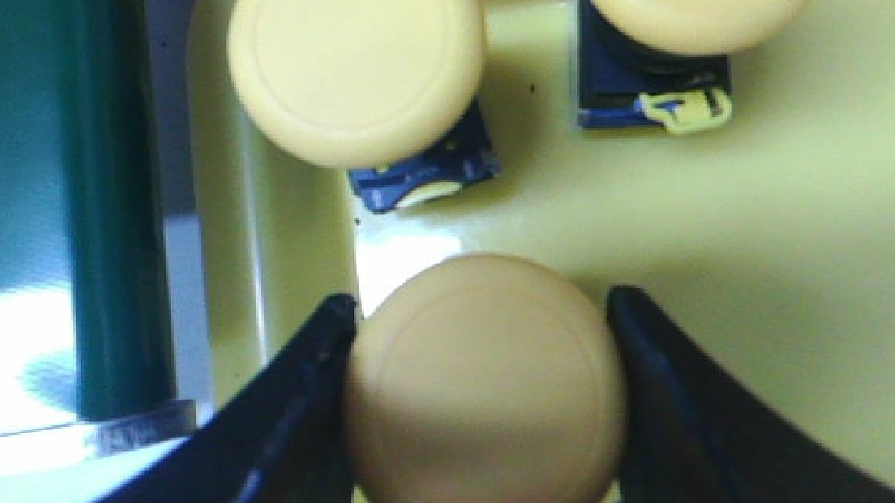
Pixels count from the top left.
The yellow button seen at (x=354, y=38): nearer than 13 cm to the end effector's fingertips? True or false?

true

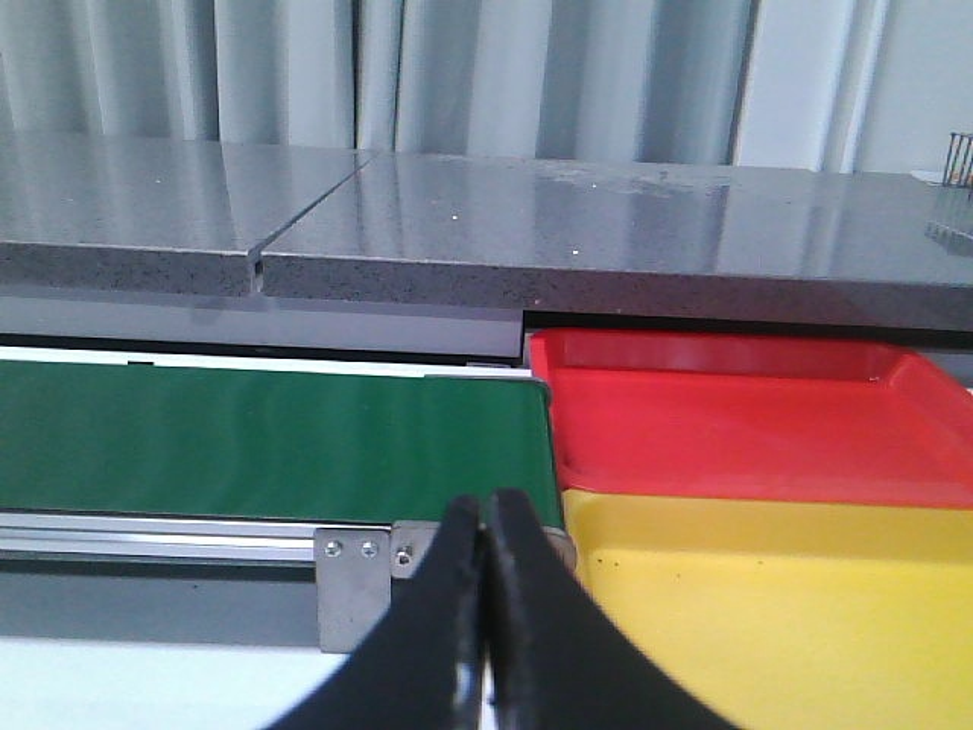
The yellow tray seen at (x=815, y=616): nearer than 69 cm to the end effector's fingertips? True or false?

true

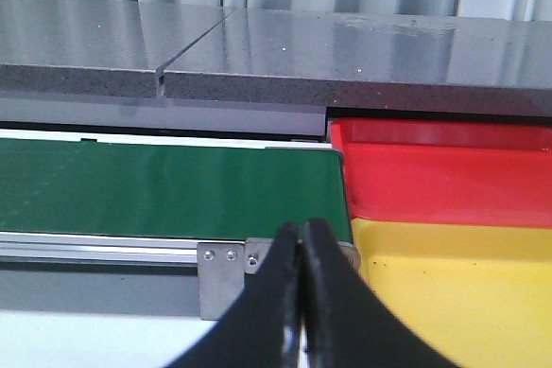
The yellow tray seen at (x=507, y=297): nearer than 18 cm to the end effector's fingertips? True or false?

false

